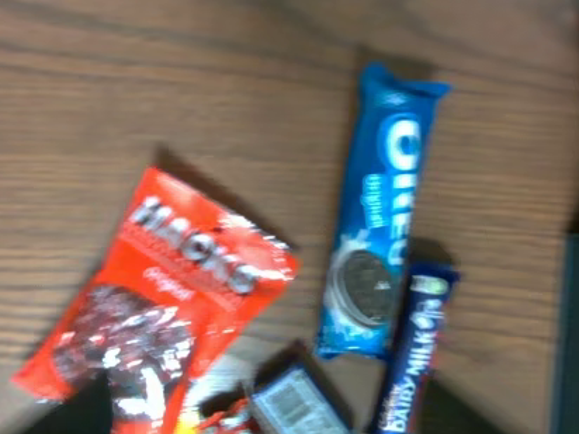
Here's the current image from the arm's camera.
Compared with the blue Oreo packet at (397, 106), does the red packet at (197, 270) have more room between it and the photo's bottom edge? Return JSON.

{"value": "no"}

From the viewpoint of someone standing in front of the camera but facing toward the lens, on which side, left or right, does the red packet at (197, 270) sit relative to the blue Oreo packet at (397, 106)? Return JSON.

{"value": "right"}

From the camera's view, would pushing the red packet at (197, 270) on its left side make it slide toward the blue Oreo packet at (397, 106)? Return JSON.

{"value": "yes"}

